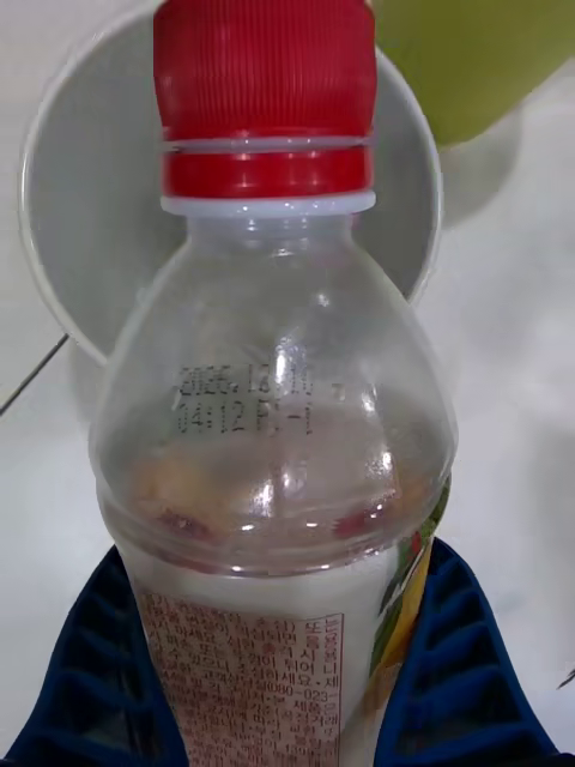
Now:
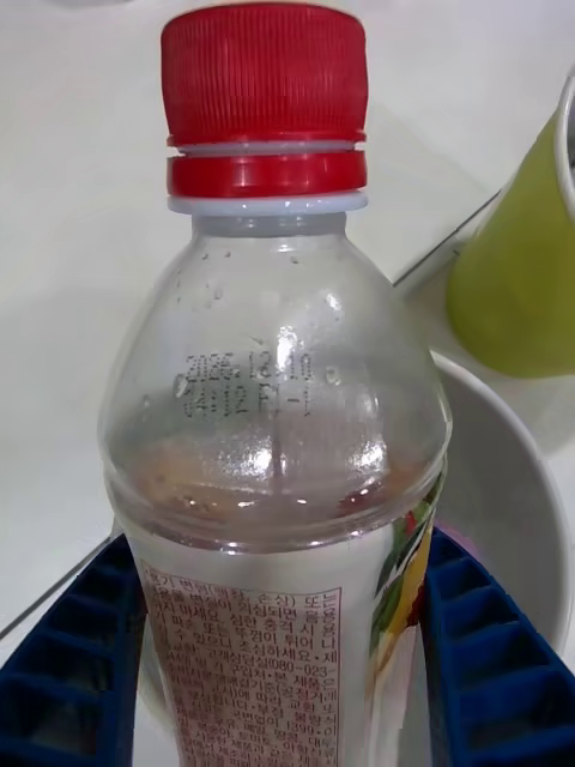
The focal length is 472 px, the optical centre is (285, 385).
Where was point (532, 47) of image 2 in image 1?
out of view
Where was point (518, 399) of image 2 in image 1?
[441, 161]
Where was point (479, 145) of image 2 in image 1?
out of view
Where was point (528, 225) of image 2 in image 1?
out of view
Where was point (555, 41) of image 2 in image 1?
out of view
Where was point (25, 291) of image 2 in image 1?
out of view
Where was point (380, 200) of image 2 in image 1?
out of view
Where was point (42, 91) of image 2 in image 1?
out of view
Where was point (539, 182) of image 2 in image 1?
out of view
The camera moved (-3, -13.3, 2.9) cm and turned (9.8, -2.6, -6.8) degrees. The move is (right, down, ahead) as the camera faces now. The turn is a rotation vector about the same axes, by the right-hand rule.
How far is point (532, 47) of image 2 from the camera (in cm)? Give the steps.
Same point in image 1: out of view, so can't triangulate
Depth by eye: about 50.8 cm
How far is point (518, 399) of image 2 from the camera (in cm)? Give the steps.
Same point in image 1: (441, 161)
Lens distortion: small
Without the rotation = (441, 161) rotated by (-9.8, 2.6, 6.8) degrees = (475, 270)
Shift in y = 270 - 399 = -129 px
Pixels from centre = 270 - 385 = -115 px
Depth = (focal length * move down - pixels from centre * move ahead) / shift = (472 * (-13.3) - (-115) * 2.9) / (-129) = (-6277.6 - (-333.5)) / (-129) = -5944.1 / (-129) = 46.1 cm
